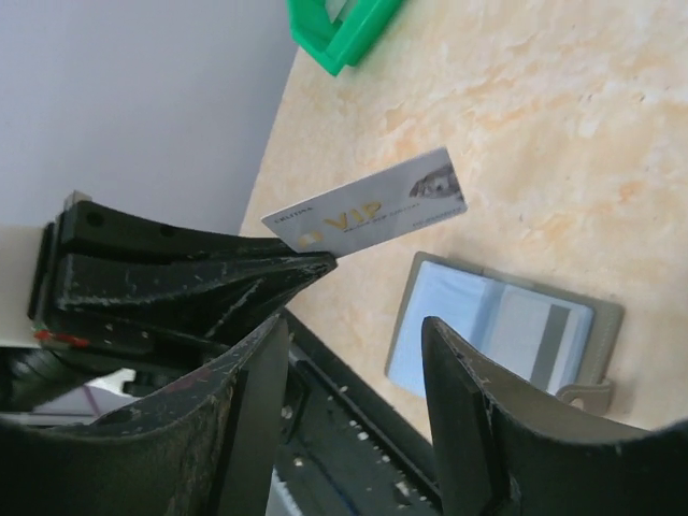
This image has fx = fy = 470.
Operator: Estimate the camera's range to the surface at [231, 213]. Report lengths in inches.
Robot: About 32.1 inches
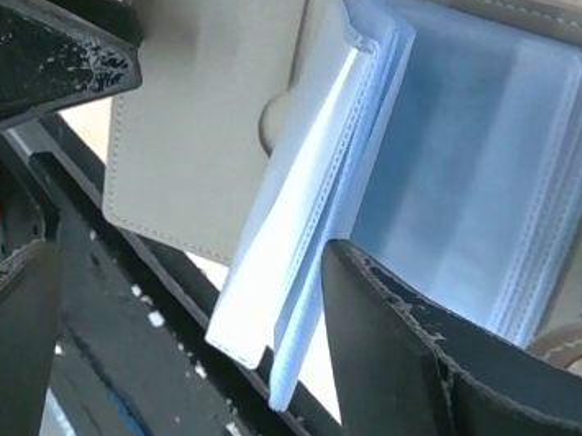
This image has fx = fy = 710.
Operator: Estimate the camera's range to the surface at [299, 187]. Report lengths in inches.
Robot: About 6.1 inches
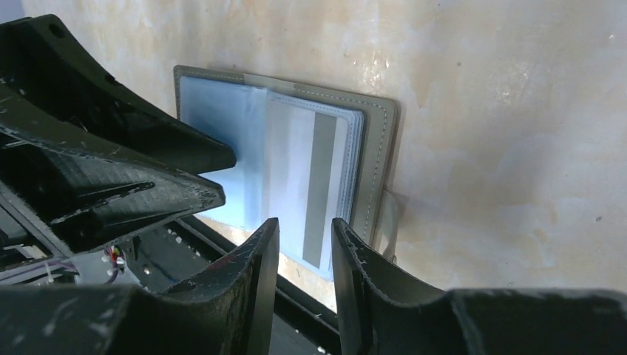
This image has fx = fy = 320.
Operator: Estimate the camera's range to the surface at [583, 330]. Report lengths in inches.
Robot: About 1.2 inches
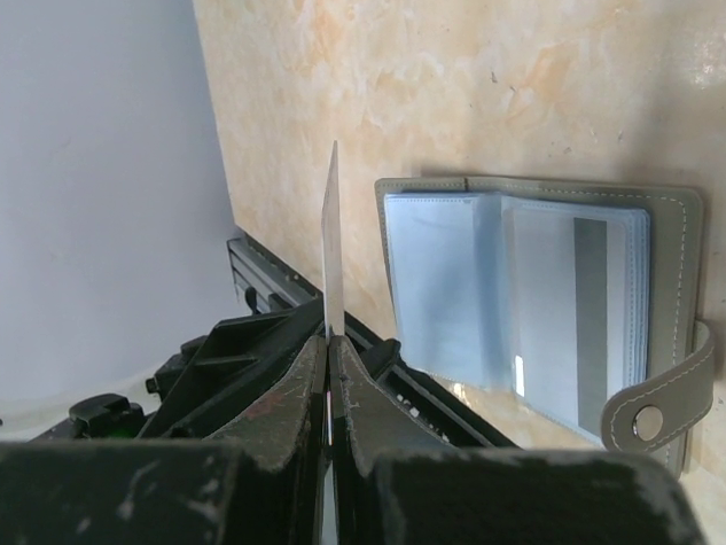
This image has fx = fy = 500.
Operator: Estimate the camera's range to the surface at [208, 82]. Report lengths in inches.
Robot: About 27.0 inches
